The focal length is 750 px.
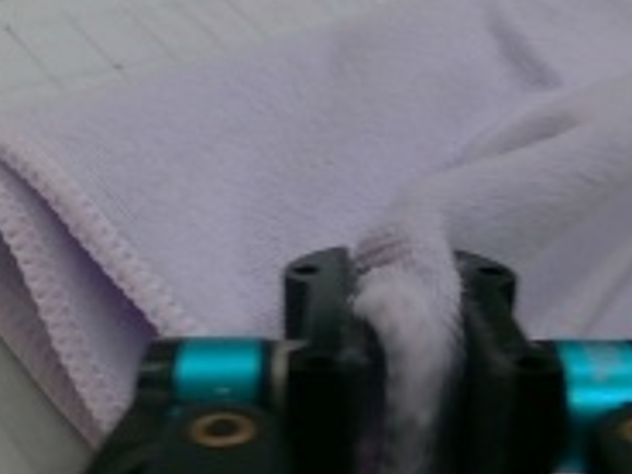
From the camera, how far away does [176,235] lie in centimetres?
13.8

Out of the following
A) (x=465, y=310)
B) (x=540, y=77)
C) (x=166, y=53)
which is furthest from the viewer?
(x=540, y=77)

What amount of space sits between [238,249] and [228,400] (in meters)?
0.071

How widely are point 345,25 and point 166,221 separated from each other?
0.118 metres

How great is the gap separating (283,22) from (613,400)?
0.209 m

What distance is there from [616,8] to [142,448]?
1.058 ft

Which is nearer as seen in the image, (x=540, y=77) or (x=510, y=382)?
(x=510, y=382)

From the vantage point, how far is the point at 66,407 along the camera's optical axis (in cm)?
11.9

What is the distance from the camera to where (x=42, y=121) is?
14.1 cm

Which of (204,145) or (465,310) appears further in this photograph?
(204,145)

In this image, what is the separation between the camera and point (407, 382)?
8.9 centimetres

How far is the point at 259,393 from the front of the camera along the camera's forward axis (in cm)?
8.0

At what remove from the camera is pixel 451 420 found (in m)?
0.091

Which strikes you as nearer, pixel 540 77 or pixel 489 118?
pixel 489 118

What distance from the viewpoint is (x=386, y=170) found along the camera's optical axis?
0.195 meters

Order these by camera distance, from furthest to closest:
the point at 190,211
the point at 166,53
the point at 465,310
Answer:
the point at 166,53 → the point at 190,211 → the point at 465,310

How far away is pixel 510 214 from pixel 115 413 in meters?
0.099

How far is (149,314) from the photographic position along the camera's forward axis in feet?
0.365

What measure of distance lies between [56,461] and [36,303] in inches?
1.19

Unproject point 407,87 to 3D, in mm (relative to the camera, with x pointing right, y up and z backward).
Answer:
(27, 44, -224)

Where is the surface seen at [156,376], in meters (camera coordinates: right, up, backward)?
(-0.017, -0.015, -0.080)

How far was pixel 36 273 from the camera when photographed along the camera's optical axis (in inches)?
4.36

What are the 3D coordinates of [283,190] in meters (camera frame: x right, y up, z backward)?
(-0.007, 0.010, -0.173)
